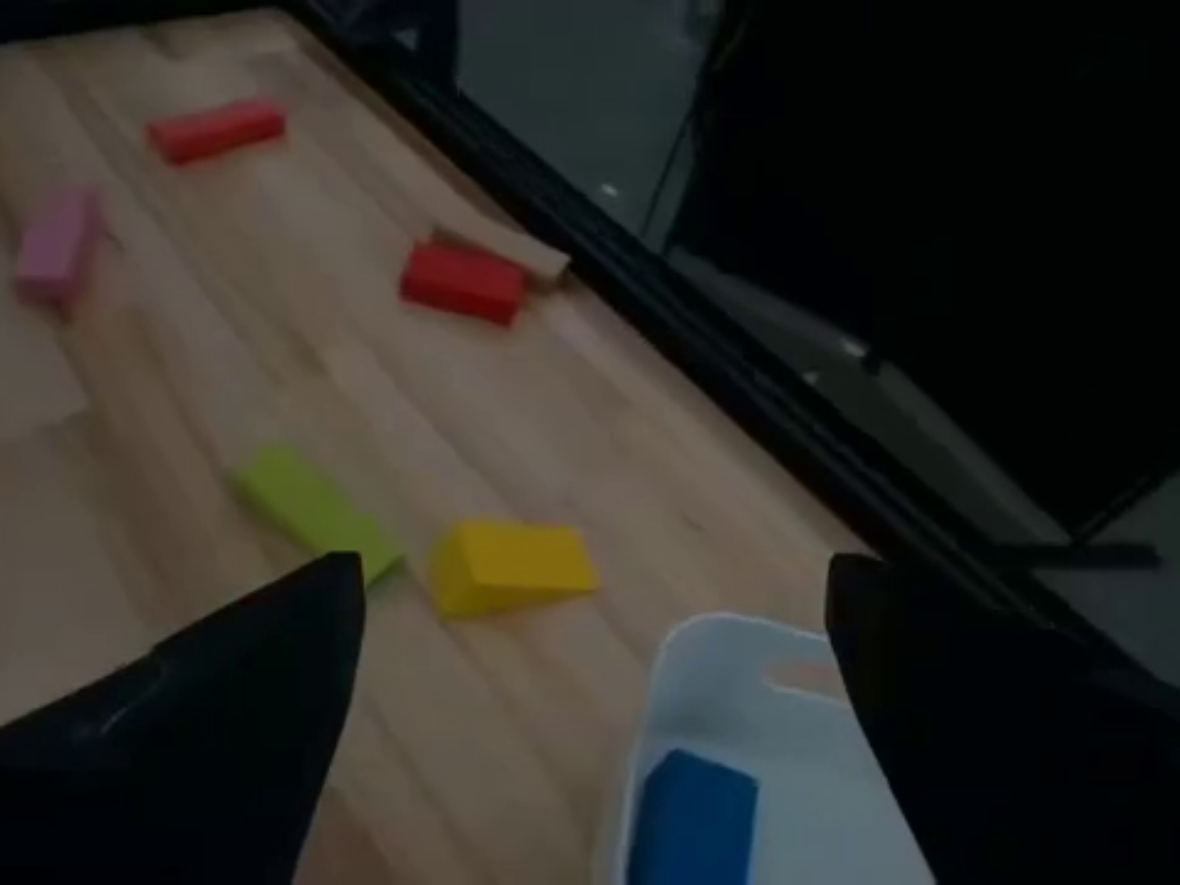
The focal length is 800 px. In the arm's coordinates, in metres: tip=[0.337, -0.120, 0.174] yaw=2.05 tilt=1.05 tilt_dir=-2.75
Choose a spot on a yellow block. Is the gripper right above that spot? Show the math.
Yellow block: at (512, 561)
Spot straight below the gripper: (472, 877)
Offset right in the picture ≈ 0.009 m
Offset up in the picture ≈ 0.107 m
Picture right, in the arm's axes = (cos(yaw), sin(yaw)) = (cos(2.05), sin(2.05)) = (-0.461, 0.887)
Picture up, in the arm's axes = (-sin(yaw), cos(yaw)) = (-0.887, -0.461)
Move = offset right × picture right + offset up × picture up = 0.009 × (-0.461, 0.887) + 0.107 × (-0.887, -0.461) = (-0.099, -0.041) m
Target = tip + move = (0.337, -0.120) + (-0.099, -0.041) = (0.238, -0.161) m
Length of the move = √((-0.099)² + (-0.041)²) = 0.107 m
Lined up (within 0.02 m)? 0.107 ≥ 0.02, so no
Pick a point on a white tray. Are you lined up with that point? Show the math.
White tray: at (765, 738)
Spot straight below the gripper: (472, 877)
Offset right in the picture ≈ 0.101 m
Offset up in the picture ≈ 0.045 m
Picture right, in the arm's axes = (cos(yaw), sin(yaw)) = (cos(2.05), sin(2.05)) = (-0.461, 0.887)
Picture up, in the arm's axes = (-sin(yaw), cos(yaw)) = (-0.887, -0.461)
Move = offset right × picture right + offset up × picture up = 0.101 × (-0.461, 0.887) + 0.045 × (-0.887, -0.461) = (-0.086, 0.069) m
Target = tip + move = (0.337, -0.120) + (-0.086, 0.069) = (0.251, -0.051) m
Length of the move = √((-0.086)² + 0.069²) = 0.110 m
Lined up (within 0.02 m)? 0.110 ≥ 0.02, so no
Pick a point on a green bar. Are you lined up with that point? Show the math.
Green bar: at (318, 512)
Spot straight below the gripper: (472, 877)
Offset right in the picture ≈ -0.066 m
Offset up in the picture ≈ 0.122 m
Picture right, in the arm's axes = (cos(yaw), sin(yaw)) = (cos(2.05), sin(2.05)) = (-0.461, 0.887)
Picture up, in the arm's axes = (-sin(yaw), cos(yaw)) = (-0.887, -0.461)
Move = offset right × picture right + offset up × picture up = -0.066 × (-0.461, 0.887) + 0.122 × (-0.887, -0.461) = (-0.078, -0.115) m
Target = tip + move = (0.337, -0.120) + (-0.078, -0.115) = (0.259, -0.235) m
Length of the move = √((-0.078)² + (-0.115)²) = 0.139 m
Lined up (within 0.02 m)? 0.139 ≥ 0.02, so no
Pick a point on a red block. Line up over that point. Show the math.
Red block: at (463, 276)
Spot straight below the gripper: (472, 877)
Offset right in the picture ≈ -0.018 m
Offset up in the picture ≈ 0.274 m
Picture right, in the arm's axes = (cos(yaw), sin(yaw)) = (cos(2.05), sin(2.05)) = (-0.461, 0.887)
Picture up, in the arm's axes = (-sin(yaw), cos(yaw)) = (-0.887, -0.461)
Move = offset right × picture right + offset up × picture up = -0.018 × (-0.461, 0.887) + 0.274 × (-0.887, -0.461) = (-0.235, -0.142) m
Target = tip + move = (0.337, -0.120) + (-0.235, -0.142) = (0.102, -0.262) m
Length of the move = √((-0.235)² + (-0.142)²) = 0.275 m
Already lined up (within 0.02 m)? 0.275 ≥ 0.02, so no
